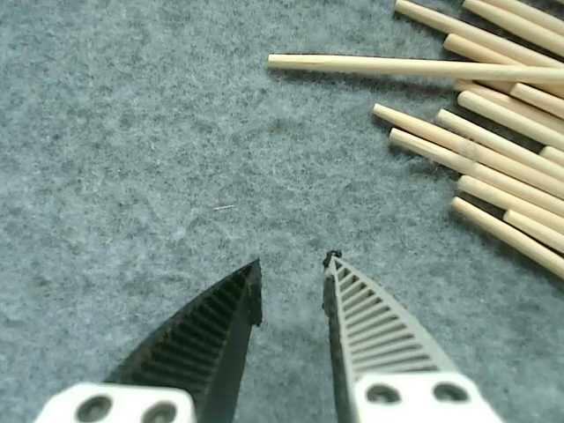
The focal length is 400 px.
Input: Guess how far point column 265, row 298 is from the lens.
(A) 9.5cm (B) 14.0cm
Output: B
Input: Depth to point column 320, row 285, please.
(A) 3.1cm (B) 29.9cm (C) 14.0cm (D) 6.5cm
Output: C
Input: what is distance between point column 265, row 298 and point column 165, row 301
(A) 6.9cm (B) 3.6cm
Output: B
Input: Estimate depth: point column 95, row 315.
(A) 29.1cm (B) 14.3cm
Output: B
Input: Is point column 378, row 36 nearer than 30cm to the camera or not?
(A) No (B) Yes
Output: B
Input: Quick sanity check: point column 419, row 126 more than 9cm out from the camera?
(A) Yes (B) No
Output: A
